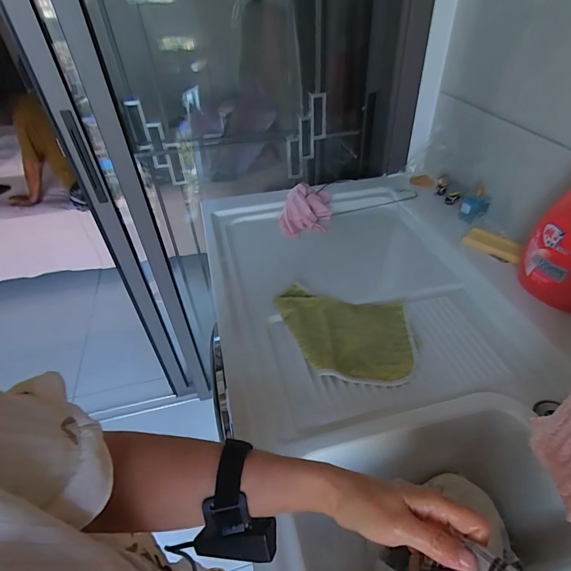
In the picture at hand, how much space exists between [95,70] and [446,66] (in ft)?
2.691

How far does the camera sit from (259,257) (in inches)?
38.81

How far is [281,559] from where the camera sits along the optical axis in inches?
13.86

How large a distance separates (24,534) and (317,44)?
4.246 ft

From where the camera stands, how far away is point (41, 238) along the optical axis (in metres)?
1.917

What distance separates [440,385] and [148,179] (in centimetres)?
88.7

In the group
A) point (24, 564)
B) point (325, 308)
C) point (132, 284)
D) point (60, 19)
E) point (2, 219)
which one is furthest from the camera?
point (2, 219)

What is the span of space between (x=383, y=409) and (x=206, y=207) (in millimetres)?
666

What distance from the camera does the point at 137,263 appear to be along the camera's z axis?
3.892ft

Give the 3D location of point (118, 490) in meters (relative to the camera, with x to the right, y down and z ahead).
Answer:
(-0.132, 0.165, 0.298)

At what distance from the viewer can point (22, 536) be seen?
7.78 inches

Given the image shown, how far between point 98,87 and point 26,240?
1411 mm

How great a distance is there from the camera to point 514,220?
727mm

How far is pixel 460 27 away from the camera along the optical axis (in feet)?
2.857

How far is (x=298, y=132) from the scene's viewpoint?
0.921 metres

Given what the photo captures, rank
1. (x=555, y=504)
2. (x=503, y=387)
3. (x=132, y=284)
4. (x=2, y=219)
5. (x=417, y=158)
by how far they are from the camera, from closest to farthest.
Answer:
1. (x=555, y=504)
2. (x=503, y=387)
3. (x=417, y=158)
4. (x=132, y=284)
5. (x=2, y=219)

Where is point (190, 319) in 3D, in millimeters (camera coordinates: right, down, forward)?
(-351, 135, 1410)

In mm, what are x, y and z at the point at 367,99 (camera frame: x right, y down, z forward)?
(207, -459, 917)

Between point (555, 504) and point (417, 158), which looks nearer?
point (555, 504)

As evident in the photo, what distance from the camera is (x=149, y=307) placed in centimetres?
132.7

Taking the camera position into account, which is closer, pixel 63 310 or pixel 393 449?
pixel 393 449

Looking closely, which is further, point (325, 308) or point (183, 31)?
point (183, 31)

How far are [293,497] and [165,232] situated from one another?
0.989 metres
